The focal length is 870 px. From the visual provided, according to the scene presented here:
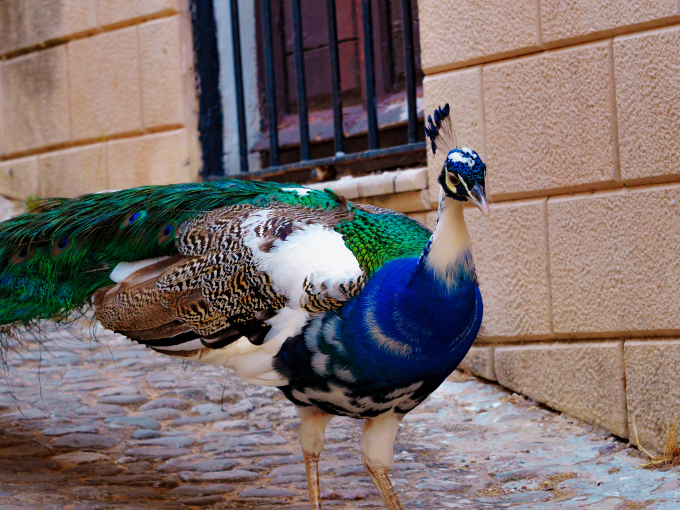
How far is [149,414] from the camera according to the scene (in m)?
4.58

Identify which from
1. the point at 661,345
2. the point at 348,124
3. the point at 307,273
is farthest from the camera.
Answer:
the point at 348,124

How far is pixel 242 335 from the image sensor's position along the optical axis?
9.88 ft

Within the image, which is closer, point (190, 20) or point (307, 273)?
point (307, 273)

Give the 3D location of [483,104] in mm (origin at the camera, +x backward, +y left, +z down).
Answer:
(-4645, -770, -809)

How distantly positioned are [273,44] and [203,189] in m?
3.18

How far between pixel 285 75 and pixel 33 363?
2.71 m

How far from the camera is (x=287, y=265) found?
9.47 feet

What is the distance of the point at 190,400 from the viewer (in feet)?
15.9

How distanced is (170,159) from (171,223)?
3328mm

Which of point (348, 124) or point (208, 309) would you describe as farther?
point (348, 124)

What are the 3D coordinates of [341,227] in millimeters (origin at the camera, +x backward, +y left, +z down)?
(-3033, -4, -98)

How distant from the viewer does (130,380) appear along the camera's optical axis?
5.16 meters

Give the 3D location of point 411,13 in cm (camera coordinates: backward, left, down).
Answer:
(-533, -44, -149)

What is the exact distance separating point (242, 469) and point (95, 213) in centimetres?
130

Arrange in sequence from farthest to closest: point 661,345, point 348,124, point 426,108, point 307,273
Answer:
point 348,124 > point 426,108 > point 661,345 > point 307,273

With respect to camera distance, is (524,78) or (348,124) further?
(348,124)

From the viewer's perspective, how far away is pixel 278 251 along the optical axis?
293 centimetres

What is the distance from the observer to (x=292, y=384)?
2989 mm

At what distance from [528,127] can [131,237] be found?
7.00ft

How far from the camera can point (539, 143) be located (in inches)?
172

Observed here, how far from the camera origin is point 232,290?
9.78ft

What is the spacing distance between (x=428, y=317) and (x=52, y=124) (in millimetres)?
5385
